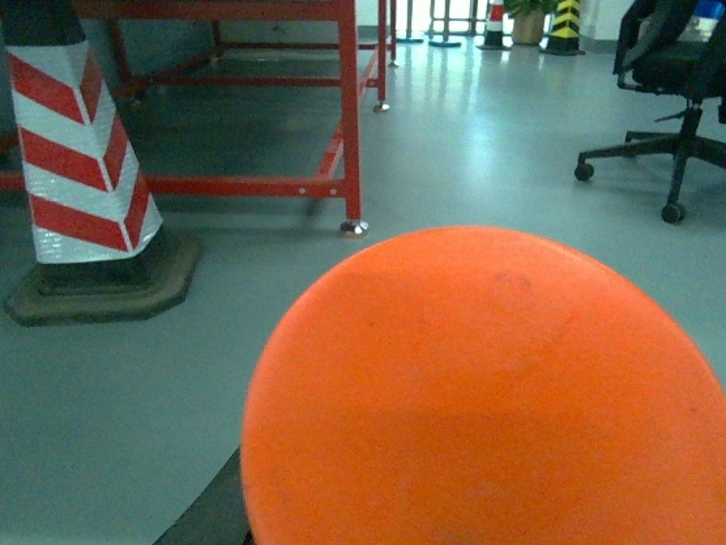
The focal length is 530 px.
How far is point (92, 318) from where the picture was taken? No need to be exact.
About 109 centimetres
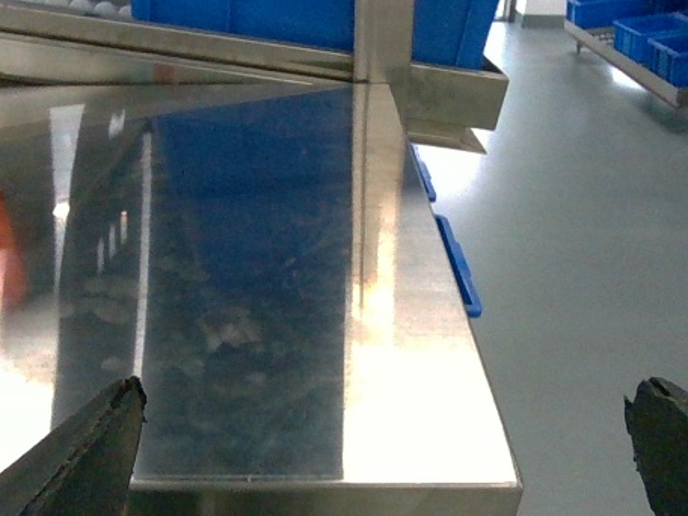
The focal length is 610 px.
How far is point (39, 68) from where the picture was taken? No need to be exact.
About 69 centimetres
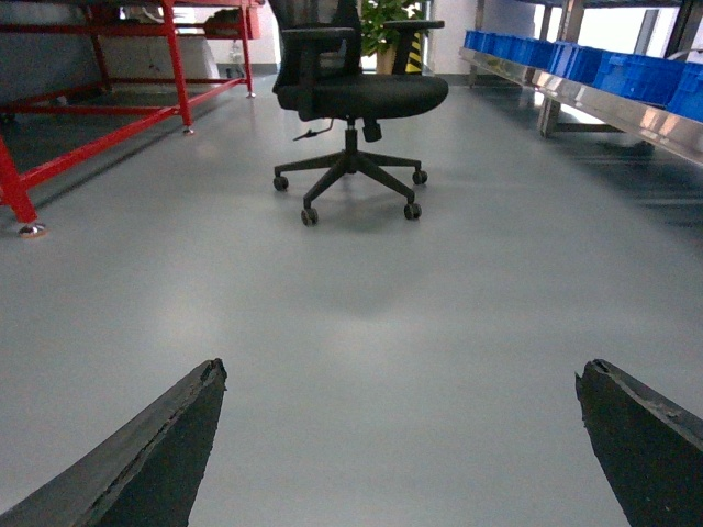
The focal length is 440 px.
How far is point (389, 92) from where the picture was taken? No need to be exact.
About 137 centimetres
